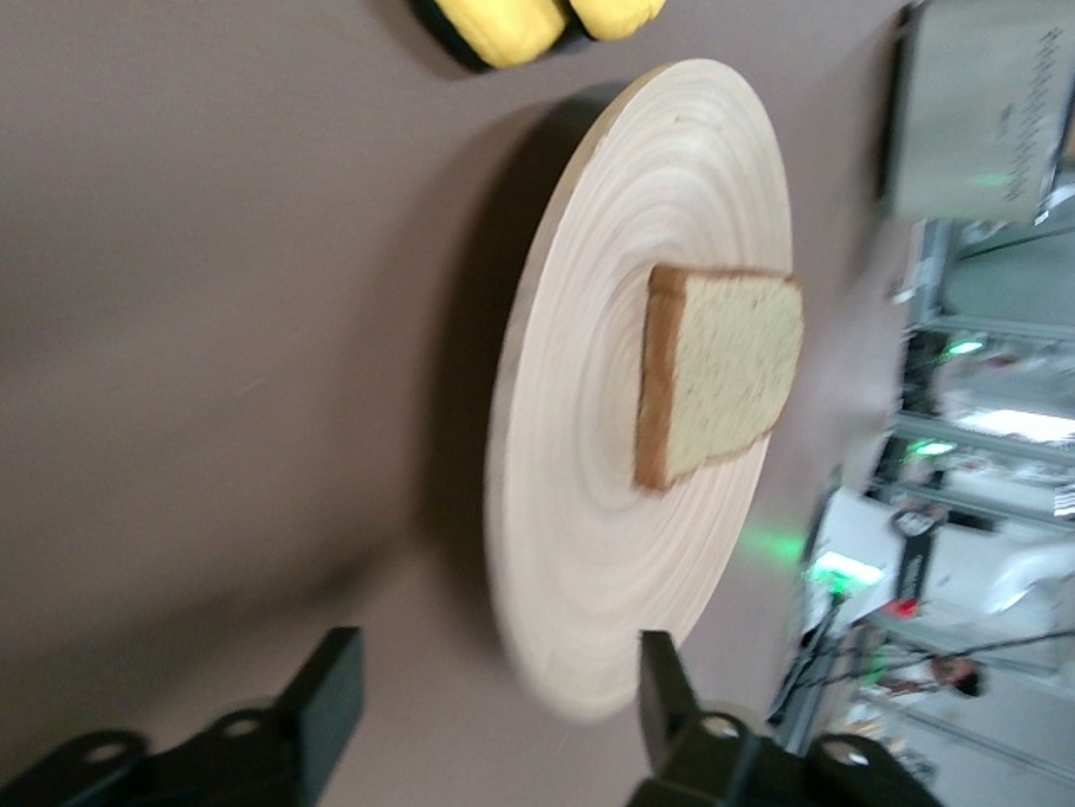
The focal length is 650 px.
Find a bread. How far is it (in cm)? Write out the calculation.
Location: (723, 345)
Opposite edges: (713, 459), (728, 271)
Apparent size = √((728 − 713)² + (459 − 271)²) = 189 px
Actual size ≈ 9.7 cm
Distance from the camera = focal length × actual size ÷ apparent size = 650 × 9.7 ÷ 189 = 33.4 cm
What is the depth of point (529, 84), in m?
0.216
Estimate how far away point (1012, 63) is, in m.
0.646
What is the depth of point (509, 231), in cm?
22.1
